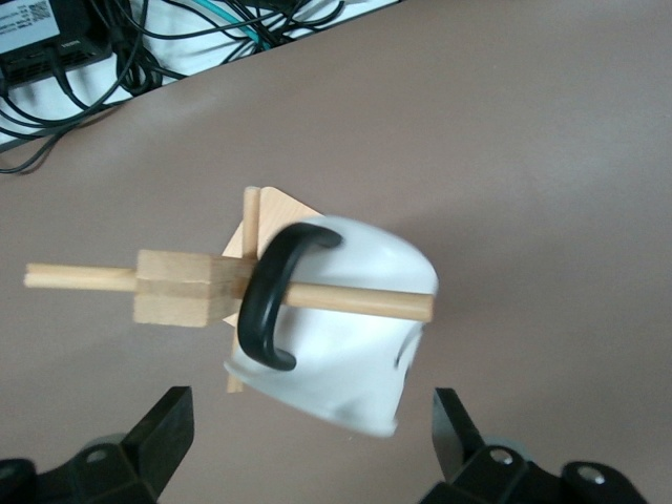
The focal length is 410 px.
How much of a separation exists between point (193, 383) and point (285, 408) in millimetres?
110

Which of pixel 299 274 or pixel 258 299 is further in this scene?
pixel 299 274

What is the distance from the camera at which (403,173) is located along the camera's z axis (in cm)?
48.0

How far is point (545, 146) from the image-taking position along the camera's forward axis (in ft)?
1.578

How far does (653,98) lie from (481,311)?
33.0cm

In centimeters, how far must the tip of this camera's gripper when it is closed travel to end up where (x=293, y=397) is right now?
2.6

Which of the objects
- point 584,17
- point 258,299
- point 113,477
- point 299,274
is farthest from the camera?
point 584,17

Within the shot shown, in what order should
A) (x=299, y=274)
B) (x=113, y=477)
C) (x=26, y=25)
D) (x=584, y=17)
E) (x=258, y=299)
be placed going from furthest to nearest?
(x=584, y=17) → (x=26, y=25) → (x=299, y=274) → (x=258, y=299) → (x=113, y=477)

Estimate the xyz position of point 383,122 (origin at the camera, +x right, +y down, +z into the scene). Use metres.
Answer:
(0.053, -0.159, 0.483)

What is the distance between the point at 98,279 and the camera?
15.4 cm

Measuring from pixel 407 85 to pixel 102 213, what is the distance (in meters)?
0.394

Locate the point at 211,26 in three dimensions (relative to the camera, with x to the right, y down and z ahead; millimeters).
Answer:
(-158, -283, 498)

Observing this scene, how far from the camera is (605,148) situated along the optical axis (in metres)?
0.481

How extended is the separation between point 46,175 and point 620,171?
68.3 cm

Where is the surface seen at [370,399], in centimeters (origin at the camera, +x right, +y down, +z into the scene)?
(1.5, 6.9, 19.4)

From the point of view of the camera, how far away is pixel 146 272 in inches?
5.33

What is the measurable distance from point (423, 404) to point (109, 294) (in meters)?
0.388

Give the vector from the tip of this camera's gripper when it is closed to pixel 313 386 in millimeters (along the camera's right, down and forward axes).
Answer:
(-2, -2, 25)

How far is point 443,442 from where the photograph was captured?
0.442 feet

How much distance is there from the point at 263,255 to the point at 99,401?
435 millimetres

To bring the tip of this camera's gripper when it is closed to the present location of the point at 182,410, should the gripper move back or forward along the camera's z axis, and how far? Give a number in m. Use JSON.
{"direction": "back", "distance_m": 0.023}

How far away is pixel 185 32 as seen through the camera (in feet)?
1.628

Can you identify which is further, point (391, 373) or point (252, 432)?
point (252, 432)

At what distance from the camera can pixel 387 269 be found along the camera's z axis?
0.192 metres

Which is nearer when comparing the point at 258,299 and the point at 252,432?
the point at 258,299

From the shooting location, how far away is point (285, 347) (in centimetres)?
18.6

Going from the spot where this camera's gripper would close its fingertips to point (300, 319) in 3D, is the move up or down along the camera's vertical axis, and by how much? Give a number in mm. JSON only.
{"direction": "up", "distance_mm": 33}
